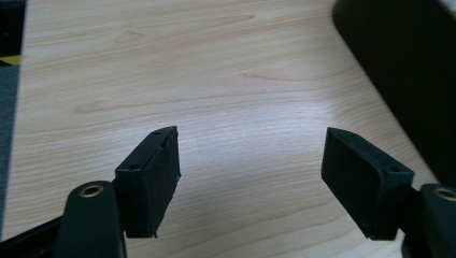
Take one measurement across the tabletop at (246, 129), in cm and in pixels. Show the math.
True size ≈ 25.8 cm
Opposite edges: (14, 129), (401, 129)
Apparent size = 401 − 14 = 387 px
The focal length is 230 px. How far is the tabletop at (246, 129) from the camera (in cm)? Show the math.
Depth = focal length × true size ÷ apparent size = 230 × 25.8 ÷ 387 = 15.3 cm
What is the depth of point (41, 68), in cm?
16.7
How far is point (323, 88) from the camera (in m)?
0.171
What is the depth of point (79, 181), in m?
0.137
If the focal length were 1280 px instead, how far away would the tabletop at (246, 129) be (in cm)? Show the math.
Depth = focal length × true size ÷ apparent size = 1280 × 25.8 ÷ 387 = 85.3 cm
